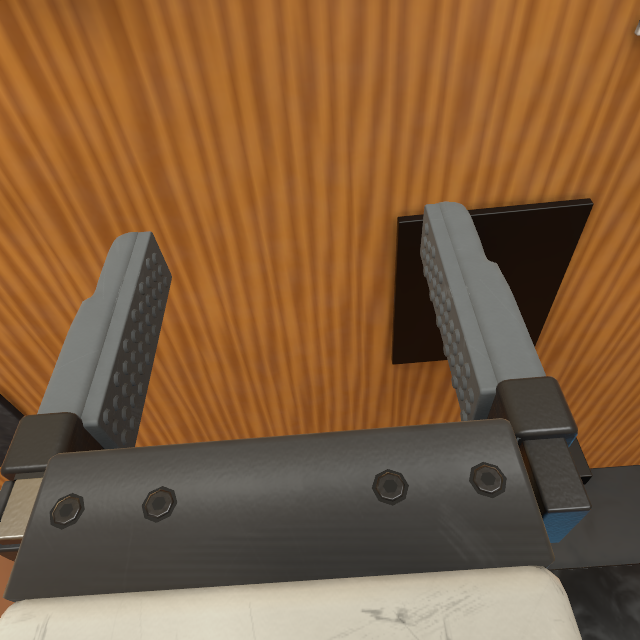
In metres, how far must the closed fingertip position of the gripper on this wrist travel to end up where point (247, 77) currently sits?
0.51

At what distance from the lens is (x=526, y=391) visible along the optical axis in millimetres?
82

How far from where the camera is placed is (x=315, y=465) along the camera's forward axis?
68 millimetres

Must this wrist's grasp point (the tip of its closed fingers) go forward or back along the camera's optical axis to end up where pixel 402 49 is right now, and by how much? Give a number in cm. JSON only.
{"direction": "forward", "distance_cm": 41.2}

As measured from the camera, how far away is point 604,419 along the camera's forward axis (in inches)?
48.23

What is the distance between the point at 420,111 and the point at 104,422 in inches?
23.53

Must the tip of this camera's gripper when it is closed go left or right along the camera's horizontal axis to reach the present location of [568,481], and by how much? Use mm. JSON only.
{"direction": "right", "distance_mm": 46}

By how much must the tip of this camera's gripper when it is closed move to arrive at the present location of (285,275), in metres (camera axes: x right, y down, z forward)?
(-0.049, -0.052, 0.668)

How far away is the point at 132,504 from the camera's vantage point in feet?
0.22

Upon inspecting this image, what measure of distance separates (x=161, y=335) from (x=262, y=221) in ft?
1.08

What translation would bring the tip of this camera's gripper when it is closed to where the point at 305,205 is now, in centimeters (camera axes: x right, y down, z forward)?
(-1.3, -14.3, 56.5)

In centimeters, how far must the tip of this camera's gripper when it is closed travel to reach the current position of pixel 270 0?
48.4

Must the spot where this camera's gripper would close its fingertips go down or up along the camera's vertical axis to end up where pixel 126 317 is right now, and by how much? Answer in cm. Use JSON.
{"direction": "down", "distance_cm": 2.0}

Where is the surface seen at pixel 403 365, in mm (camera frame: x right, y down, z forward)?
(173, 94, 1007)

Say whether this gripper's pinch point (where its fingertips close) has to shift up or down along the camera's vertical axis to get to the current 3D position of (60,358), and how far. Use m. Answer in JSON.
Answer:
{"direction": "down", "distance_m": 0.028}

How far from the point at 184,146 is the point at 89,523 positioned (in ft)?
2.04

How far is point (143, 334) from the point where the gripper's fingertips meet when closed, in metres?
0.04

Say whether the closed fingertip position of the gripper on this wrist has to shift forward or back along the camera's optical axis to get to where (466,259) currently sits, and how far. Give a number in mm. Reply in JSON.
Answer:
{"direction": "back", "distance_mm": 23}

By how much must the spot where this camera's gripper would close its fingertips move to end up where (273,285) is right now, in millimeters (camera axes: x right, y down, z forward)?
(-70, -37, 685)

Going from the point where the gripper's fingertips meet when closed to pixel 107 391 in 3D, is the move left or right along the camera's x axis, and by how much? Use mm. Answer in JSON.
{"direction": "left", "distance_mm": 33}
